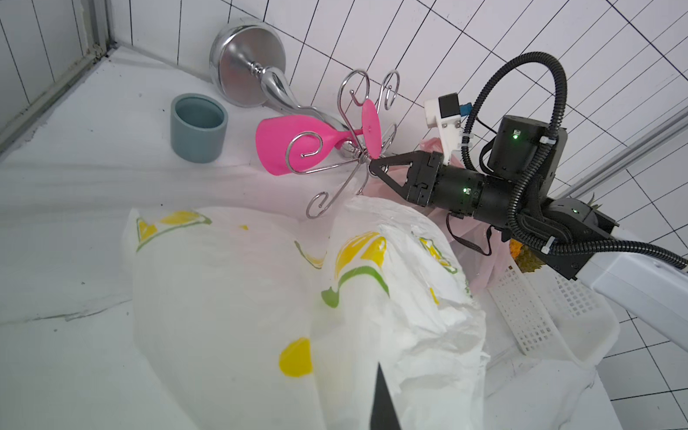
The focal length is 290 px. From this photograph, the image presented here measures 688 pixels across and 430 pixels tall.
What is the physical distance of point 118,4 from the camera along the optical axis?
525mm

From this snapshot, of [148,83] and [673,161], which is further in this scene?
[673,161]

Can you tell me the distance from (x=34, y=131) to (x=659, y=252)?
0.706 metres

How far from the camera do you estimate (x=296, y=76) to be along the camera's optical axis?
622mm

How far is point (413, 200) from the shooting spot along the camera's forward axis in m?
0.362

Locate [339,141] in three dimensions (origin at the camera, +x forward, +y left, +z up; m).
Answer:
(0.411, 0.004, 0.097)

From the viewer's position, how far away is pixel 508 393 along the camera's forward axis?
51.6 cm

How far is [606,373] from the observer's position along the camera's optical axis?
681 millimetres

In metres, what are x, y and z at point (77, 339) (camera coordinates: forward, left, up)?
(0.303, 0.265, -0.116)

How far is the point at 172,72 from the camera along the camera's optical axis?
53.8 centimetres

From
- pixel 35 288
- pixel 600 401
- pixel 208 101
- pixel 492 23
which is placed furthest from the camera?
pixel 600 401

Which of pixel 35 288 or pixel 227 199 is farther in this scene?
pixel 227 199

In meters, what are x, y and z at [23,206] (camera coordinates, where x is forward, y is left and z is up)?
(0.337, 0.355, 0.009)

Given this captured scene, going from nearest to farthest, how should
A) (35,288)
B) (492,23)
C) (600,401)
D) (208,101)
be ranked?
(35,288) → (208,101) → (492,23) → (600,401)

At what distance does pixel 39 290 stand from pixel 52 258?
0.109 ft

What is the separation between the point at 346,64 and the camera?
0.600 meters

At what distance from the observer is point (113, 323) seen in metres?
0.322

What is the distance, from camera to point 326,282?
140 millimetres

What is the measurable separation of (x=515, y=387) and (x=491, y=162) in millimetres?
424

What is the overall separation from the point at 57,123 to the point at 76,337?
272 mm

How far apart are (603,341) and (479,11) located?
62.6cm

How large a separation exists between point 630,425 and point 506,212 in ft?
2.227

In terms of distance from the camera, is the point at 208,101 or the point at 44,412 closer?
the point at 44,412
